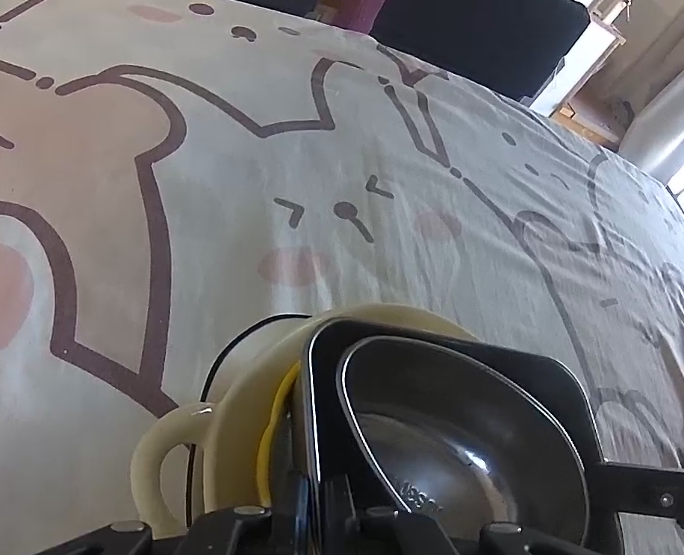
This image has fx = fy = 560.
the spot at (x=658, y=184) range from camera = 79.9 cm
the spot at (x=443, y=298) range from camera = 37.6 cm
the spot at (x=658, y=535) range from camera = 34.1 cm
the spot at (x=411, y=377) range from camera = 20.2 cm
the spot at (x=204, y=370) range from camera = 26.4 cm
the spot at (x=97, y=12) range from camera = 41.2 cm
